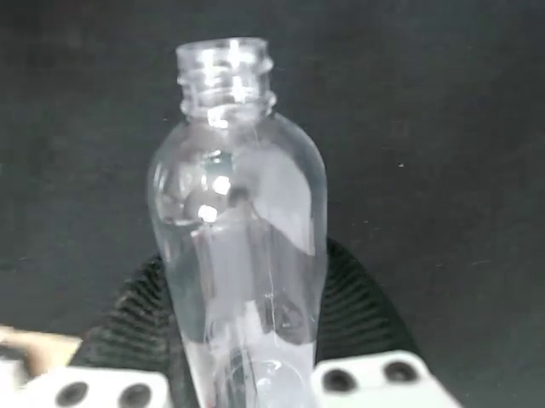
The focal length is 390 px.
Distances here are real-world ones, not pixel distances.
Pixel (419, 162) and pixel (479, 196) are 1.1 inches apart.
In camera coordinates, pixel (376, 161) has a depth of 5.8 inches.
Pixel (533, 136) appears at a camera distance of 5.6 inches.
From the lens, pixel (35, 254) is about 6.2 inches away.
